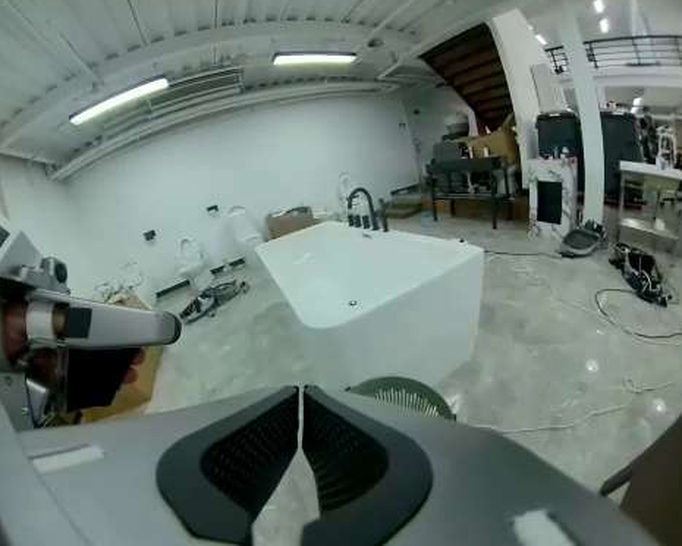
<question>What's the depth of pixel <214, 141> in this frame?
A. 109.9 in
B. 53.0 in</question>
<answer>A. 109.9 in</answer>
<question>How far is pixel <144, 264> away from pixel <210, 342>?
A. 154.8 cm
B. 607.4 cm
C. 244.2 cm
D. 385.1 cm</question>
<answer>C. 244.2 cm</answer>
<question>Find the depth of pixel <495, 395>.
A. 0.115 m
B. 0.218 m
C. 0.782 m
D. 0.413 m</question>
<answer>C. 0.782 m</answer>
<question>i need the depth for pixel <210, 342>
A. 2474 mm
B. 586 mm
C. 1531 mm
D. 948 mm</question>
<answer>C. 1531 mm</answer>
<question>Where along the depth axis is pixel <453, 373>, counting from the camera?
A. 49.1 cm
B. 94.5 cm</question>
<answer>B. 94.5 cm</answer>
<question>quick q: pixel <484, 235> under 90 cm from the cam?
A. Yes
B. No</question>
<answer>B. No</answer>
